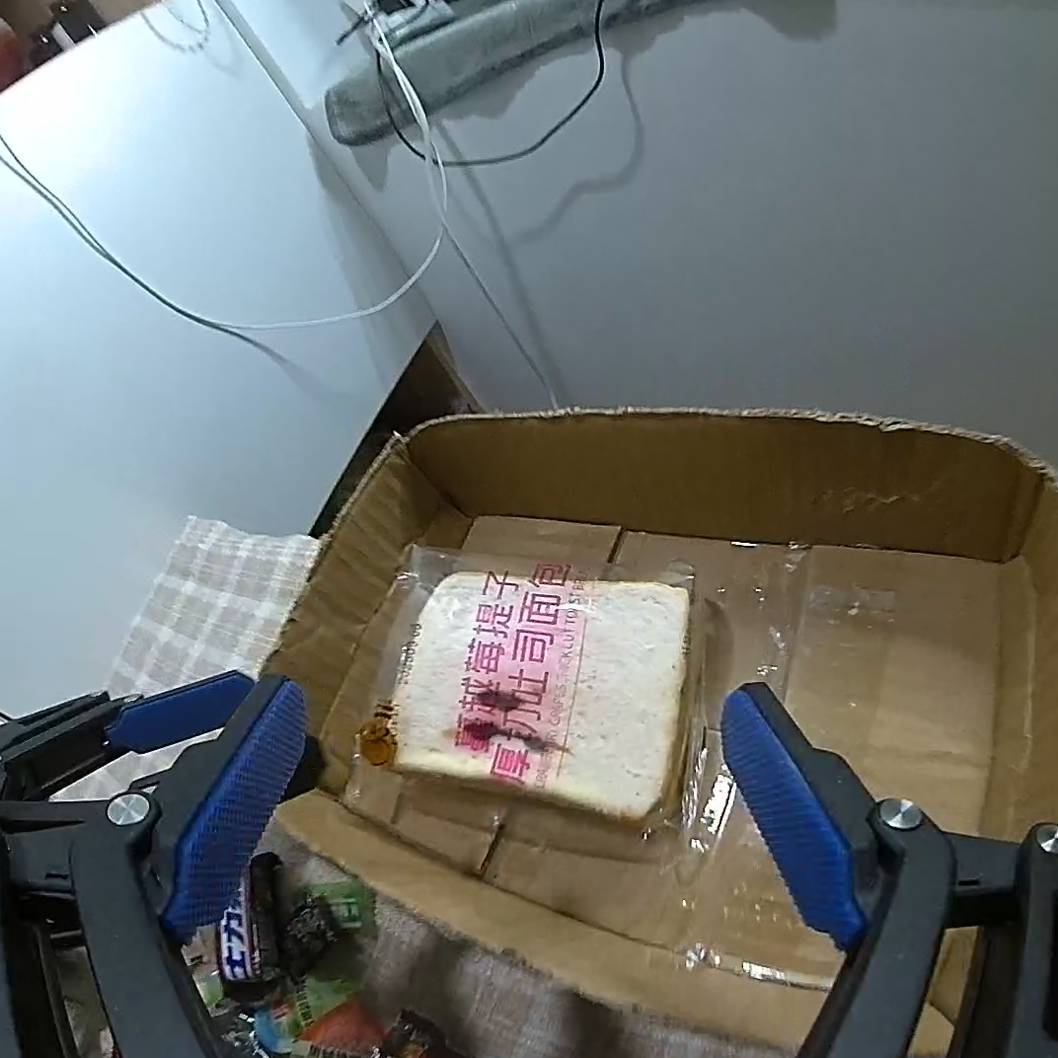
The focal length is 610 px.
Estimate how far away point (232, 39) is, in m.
0.425
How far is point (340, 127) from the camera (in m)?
0.508
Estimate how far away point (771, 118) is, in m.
0.383
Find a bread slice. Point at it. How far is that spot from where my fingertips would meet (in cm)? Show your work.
Where the fingertips would meet: pixel (513, 692), depth ≈ 12.9 cm
Bread slice: pixel (566, 709), depth ≈ 18.5 cm
Ahead = object depth - fingertip depth = 18.5 - 12.9 = 5.6 cm
Right of the fingertips ≈ 1.7 cm
Down from the fingertips ≈ 2.1 cm
Straight-line distance = √(ahead² + right² + down²) = √(5.6² + 1.7² + 2.1²) = 6.2 cm
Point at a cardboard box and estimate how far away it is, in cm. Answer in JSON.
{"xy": [896, 574], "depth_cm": 18.8}
